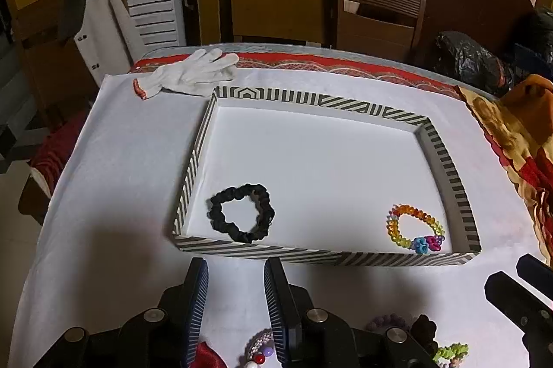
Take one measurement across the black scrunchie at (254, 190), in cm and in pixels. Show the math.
Real size ≈ 6.1 cm
Opposite edges: (211, 224), (270, 205)
Apparent size = √((270 - 211)² + (224 - 205)²) = 62 px
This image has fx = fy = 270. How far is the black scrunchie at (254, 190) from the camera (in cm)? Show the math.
Distance = focal length × real size / apparent size = 270 × 6.1 / 62 = 26.6 cm
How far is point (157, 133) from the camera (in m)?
0.346
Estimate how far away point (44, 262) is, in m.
0.237
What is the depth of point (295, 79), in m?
0.426
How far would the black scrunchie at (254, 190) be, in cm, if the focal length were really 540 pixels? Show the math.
Distance = focal length × real size / apparent size = 540 × 6.1 / 62 = 53.1 cm
